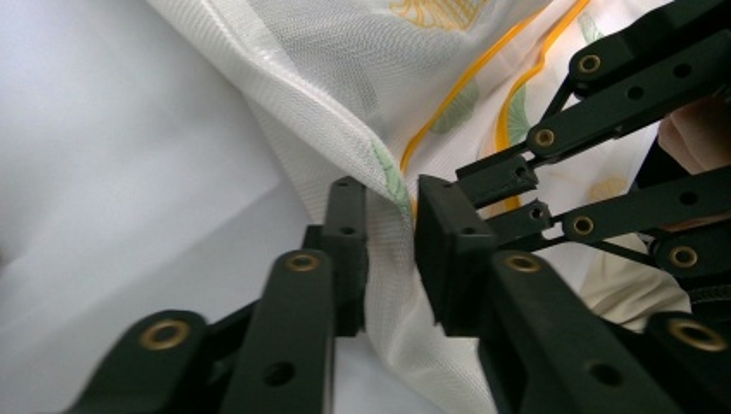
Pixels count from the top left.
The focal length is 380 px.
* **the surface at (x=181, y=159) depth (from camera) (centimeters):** 11.9
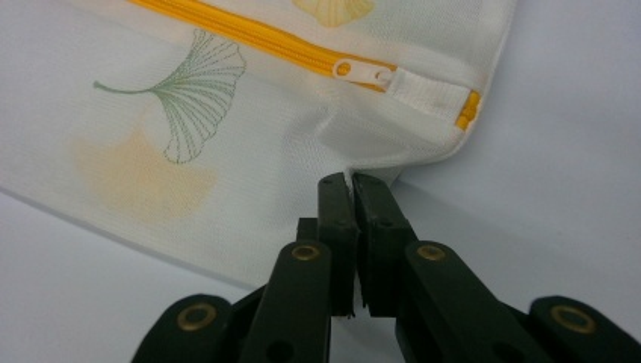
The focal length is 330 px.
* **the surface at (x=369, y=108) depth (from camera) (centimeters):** 11.3
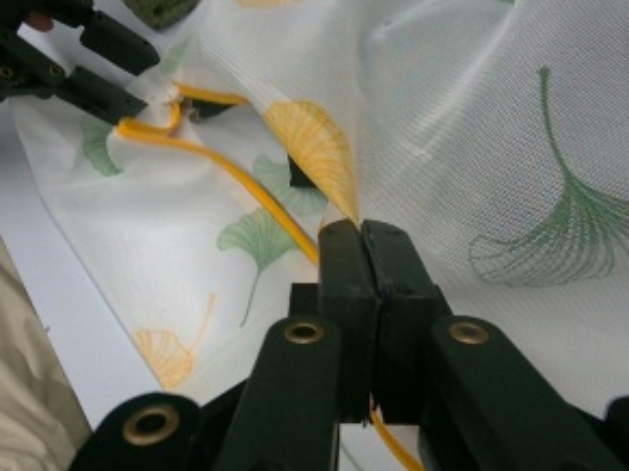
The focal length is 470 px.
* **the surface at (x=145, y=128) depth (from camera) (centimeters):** 26.6
